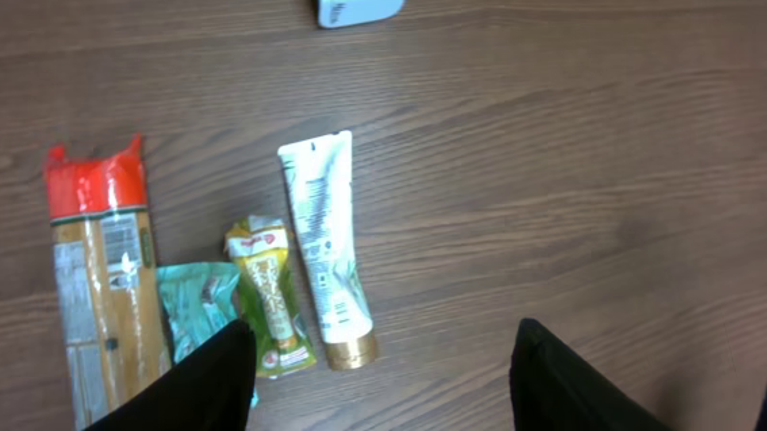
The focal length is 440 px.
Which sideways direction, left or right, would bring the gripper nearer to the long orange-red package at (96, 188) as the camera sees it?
Left
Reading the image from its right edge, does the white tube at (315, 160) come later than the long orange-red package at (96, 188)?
No
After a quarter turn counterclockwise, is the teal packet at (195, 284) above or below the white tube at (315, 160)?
Below
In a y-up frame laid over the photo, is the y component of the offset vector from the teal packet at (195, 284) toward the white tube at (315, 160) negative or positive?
Positive
